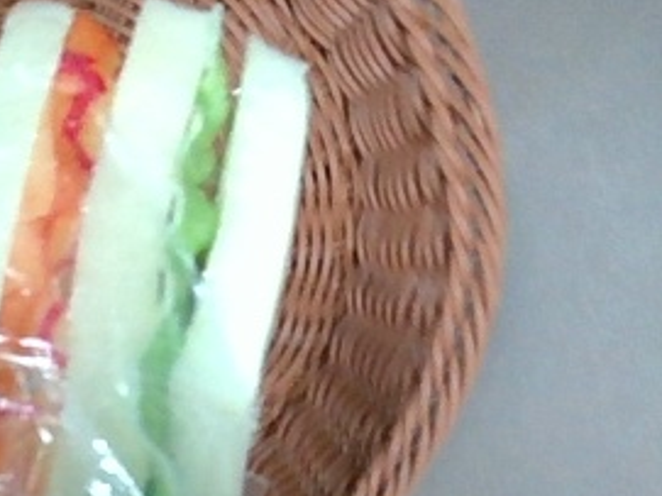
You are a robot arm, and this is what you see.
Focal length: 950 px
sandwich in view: YES
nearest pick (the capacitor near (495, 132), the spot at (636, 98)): Capacitor not found
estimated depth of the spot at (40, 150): 13 cm
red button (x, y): Not visible
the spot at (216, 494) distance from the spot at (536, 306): 25 cm
